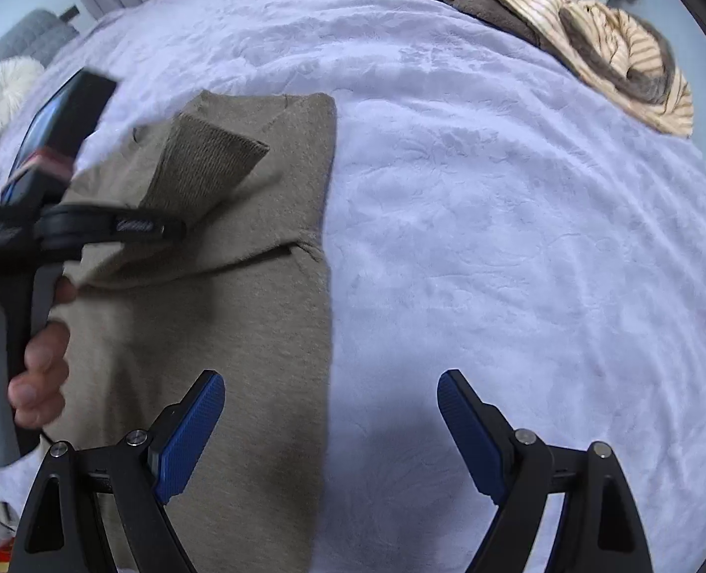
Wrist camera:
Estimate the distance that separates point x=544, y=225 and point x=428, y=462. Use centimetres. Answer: 21.1
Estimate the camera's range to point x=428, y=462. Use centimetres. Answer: 19.1
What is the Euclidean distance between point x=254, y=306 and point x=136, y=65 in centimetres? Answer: 68.5
